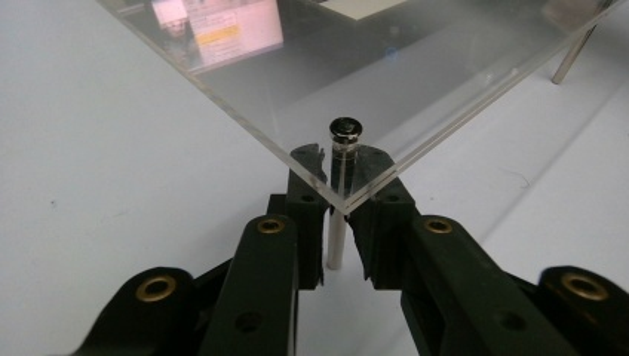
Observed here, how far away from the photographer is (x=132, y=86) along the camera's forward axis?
172mm

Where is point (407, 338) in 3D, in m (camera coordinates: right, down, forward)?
(0.034, 0.059, 0.117)

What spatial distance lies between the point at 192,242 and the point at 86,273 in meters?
0.037

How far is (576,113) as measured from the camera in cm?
21.2

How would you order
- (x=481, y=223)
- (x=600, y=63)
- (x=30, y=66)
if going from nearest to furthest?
(x=481, y=223) < (x=30, y=66) < (x=600, y=63)

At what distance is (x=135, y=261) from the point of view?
12.0cm

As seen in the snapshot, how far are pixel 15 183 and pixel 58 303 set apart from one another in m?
0.059

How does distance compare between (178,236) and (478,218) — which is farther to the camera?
(478,218)

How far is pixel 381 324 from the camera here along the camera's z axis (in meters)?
0.119

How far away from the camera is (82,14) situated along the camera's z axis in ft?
0.663

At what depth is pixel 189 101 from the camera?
0.171 m

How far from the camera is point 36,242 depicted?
120mm

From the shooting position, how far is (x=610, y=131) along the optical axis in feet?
0.676

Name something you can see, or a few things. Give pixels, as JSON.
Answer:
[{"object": "corner post", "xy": [338, 215]}]

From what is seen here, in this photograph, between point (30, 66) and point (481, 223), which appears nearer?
point (481, 223)

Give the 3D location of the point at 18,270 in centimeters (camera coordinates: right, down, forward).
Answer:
(-10.5, 3.3, 11.4)

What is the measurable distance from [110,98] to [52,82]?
0.032 meters

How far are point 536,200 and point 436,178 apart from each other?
5.3cm
